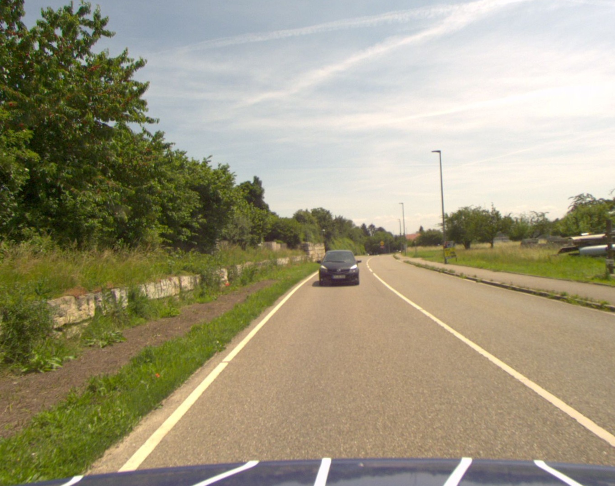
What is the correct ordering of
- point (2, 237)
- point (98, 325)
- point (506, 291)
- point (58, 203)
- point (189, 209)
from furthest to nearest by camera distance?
point (189, 209), point (506, 291), point (58, 203), point (2, 237), point (98, 325)

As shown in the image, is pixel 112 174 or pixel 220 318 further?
pixel 112 174

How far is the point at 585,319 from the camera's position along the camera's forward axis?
8.35 metres

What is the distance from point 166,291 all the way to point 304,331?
540 cm

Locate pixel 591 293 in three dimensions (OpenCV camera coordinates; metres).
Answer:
(7.83, 1.38, 10.93)

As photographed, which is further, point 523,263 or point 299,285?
point 523,263

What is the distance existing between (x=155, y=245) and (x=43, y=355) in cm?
916

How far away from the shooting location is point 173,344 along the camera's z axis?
796 centimetres

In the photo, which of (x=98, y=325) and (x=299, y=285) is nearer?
(x=98, y=325)

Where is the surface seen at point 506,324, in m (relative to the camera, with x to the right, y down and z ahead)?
(4.05, 1.66, 8.11)

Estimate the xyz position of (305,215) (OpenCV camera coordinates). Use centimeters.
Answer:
(-7, -380, 5876)

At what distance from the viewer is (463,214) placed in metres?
69.1

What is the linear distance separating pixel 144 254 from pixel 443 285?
1138 centimetres

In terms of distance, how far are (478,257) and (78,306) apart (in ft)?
89.4

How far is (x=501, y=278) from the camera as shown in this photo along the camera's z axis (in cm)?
1634

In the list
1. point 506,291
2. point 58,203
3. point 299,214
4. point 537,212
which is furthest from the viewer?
point 537,212

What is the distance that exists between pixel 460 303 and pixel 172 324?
769cm

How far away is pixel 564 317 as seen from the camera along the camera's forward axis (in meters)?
8.75

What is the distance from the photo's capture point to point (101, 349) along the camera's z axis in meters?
7.70

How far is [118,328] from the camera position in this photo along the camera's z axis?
30.0ft

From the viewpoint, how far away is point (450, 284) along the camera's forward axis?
16942 mm

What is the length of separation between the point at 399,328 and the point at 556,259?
17.3m

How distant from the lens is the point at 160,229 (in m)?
16.1
